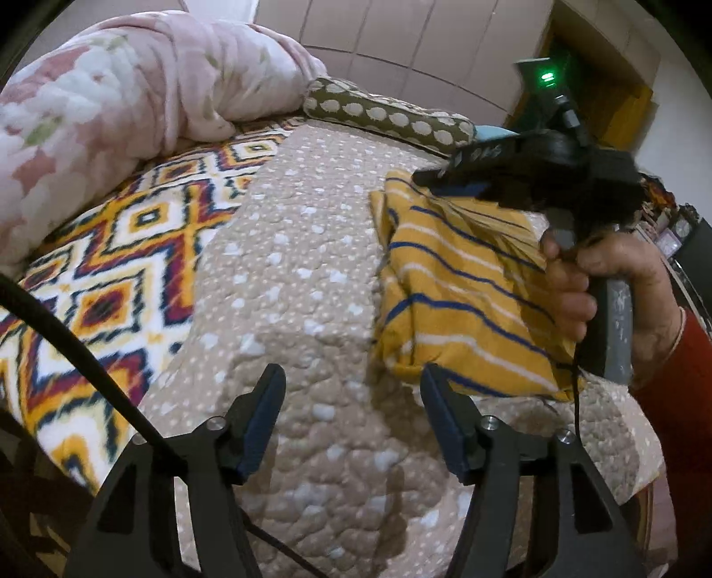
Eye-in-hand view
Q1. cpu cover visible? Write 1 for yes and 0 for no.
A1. 0

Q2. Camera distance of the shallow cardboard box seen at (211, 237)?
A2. I can't answer that: there isn't a shallow cardboard box in the photo.

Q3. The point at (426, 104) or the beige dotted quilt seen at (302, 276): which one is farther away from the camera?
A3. the point at (426, 104)

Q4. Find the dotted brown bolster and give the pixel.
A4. (387, 116)

